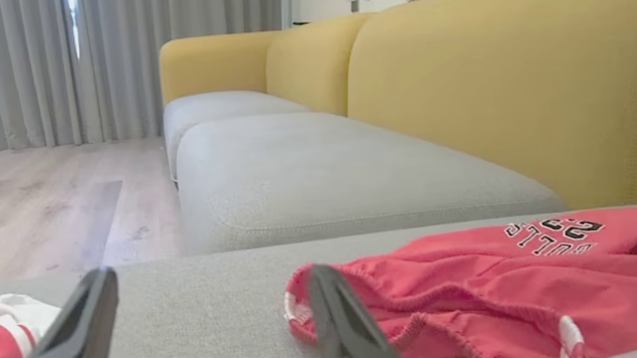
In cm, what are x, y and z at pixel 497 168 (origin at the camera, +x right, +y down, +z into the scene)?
(30.2, -1.4, 93.7)

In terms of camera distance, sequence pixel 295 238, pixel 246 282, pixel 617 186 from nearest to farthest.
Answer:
pixel 246 282, pixel 295 238, pixel 617 186

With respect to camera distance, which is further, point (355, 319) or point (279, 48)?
point (279, 48)

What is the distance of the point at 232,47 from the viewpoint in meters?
2.884

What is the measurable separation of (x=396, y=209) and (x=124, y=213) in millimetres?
1389

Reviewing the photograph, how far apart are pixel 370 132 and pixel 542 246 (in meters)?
0.904

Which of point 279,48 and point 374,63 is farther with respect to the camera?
point 279,48

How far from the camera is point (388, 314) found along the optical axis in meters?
0.319

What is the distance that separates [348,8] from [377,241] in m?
2.286

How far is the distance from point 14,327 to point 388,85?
1.367 meters

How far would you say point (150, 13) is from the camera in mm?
3543

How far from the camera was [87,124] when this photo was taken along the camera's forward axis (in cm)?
352.9

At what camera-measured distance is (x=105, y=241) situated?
154.6 centimetres

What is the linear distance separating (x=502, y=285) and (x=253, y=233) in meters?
0.410

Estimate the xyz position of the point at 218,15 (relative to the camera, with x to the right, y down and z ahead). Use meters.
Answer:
(-0.739, -1.202, 3.711)

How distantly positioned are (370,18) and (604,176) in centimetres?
108.6

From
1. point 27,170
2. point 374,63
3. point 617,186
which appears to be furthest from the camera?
point 27,170

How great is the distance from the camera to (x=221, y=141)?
4.054 ft

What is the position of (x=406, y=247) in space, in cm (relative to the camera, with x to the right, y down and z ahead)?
(6.6, 5.4, 39.9)

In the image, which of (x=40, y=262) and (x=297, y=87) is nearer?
(x=40, y=262)

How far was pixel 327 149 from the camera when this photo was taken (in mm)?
1018

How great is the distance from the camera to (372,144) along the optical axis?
109.8cm

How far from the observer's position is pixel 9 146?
3.356m
